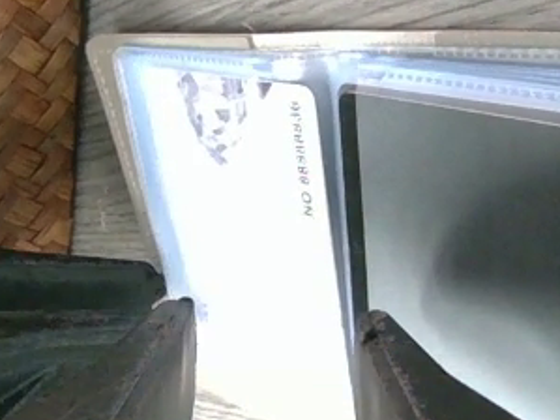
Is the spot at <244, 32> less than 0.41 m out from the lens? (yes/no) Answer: Yes
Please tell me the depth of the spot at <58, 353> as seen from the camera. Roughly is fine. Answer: ~0.19 m
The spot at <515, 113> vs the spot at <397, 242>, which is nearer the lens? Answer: The spot at <515, 113>
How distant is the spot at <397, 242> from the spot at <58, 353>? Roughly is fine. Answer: ~0.09 m
